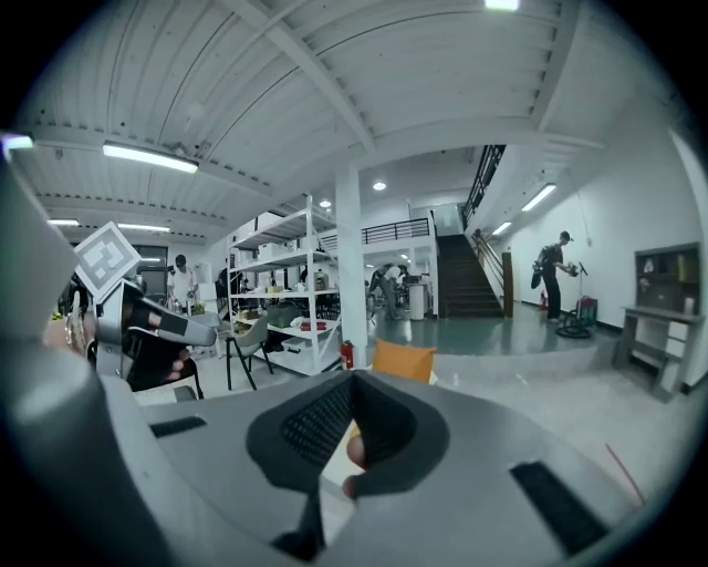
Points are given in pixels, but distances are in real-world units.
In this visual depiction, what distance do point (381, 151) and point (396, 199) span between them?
230.81 inches

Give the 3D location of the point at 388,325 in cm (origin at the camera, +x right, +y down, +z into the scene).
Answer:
(62.3, 69.5, 300.0)

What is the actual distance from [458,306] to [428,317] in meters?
0.71

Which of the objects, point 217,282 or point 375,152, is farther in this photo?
point 217,282

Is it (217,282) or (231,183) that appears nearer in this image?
(231,183)

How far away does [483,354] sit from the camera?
1.41 metres

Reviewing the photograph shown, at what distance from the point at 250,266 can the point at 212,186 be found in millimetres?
1738

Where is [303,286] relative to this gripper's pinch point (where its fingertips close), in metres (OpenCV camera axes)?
(-0.539, -0.063, 1.631)

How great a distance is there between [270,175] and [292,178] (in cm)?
35.9

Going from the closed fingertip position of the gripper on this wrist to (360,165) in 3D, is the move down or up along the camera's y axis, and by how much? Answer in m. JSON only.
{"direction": "up", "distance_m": 1.607}

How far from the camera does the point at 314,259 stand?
217.9 cm

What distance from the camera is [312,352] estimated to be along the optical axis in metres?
1.60

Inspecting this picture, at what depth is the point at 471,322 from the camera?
2.57 metres

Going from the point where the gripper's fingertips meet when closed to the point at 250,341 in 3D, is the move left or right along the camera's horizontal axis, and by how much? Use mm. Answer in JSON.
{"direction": "left", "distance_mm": 1032}

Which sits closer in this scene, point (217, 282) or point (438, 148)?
point (438, 148)

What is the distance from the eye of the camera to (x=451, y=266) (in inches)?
176.69

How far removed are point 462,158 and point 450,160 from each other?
498 millimetres

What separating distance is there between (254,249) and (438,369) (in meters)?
3.30

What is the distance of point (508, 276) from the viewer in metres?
2.56

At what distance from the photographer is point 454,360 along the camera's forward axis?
1.51 m

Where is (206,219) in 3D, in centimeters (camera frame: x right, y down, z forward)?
(-338.8, -153.9, 292.0)

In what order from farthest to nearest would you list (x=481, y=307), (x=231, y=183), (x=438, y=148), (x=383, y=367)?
(x=481, y=307), (x=231, y=183), (x=438, y=148), (x=383, y=367)

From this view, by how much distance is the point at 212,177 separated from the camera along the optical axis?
1642 millimetres

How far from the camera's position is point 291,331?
1720mm

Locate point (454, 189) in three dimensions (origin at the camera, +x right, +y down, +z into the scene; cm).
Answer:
(398.9, -391.9, 560.5)

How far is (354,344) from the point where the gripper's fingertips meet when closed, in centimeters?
187.3

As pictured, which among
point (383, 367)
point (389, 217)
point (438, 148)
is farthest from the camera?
point (389, 217)
